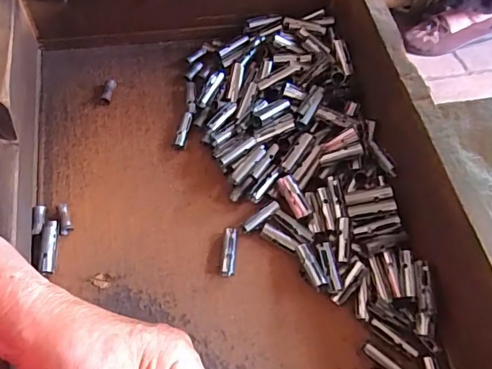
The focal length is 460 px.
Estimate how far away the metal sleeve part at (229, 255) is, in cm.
37.3
